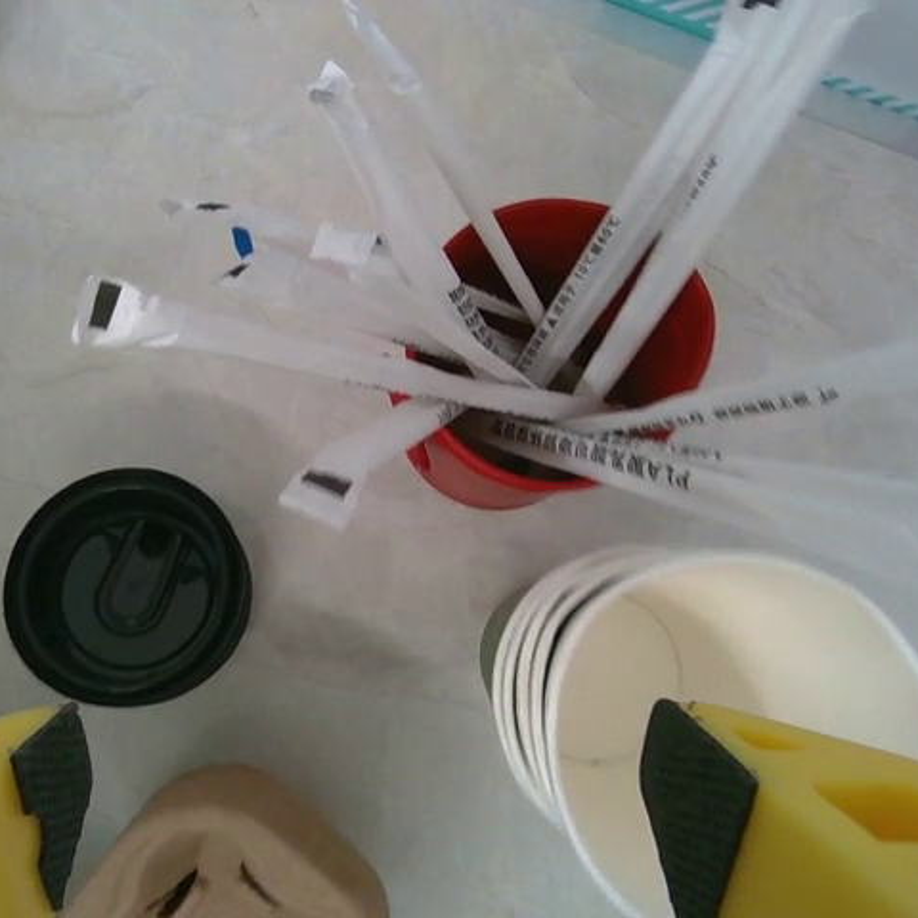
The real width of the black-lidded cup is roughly 9.2 cm.
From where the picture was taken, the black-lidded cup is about 29.7 cm away.
